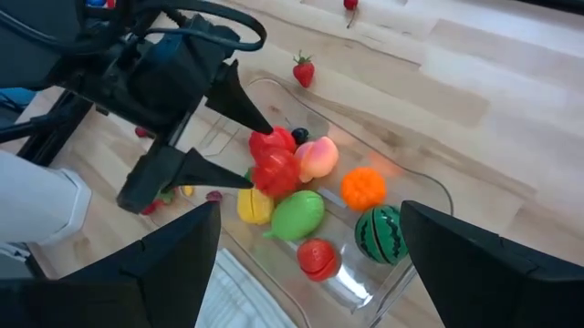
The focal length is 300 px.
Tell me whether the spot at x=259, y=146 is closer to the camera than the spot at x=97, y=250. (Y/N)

Y

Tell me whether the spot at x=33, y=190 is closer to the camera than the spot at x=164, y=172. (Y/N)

N

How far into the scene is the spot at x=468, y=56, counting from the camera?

Close to 14.9 inches.

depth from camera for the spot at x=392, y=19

The depth is 16.9 inches.

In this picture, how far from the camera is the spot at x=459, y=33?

Roughly 15.4 inches.

